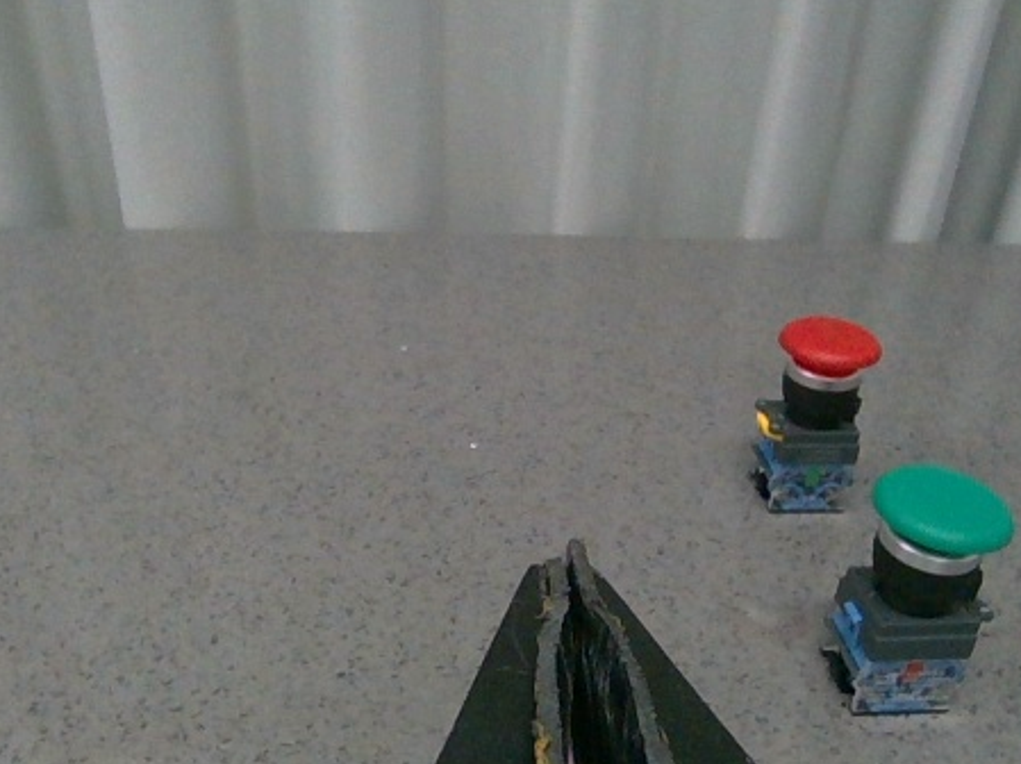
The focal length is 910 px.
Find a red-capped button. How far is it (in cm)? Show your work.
Location: (824, 344)
Endpoints: (781, 330), (873, 361)
Span in pixels = sqrt((873 - 781)^2 + (361 - 330)^2) = 97 px
Actual span ≈ 3.7 cm
Distance from the camera = focal length * actual span / span in pixels = 910 * 3.7 / 97 = 34.7 cm
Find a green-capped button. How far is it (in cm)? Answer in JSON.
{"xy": [935, 508], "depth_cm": 26.7}
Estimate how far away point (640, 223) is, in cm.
69.8
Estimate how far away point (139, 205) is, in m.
0.683
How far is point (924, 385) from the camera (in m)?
0.490
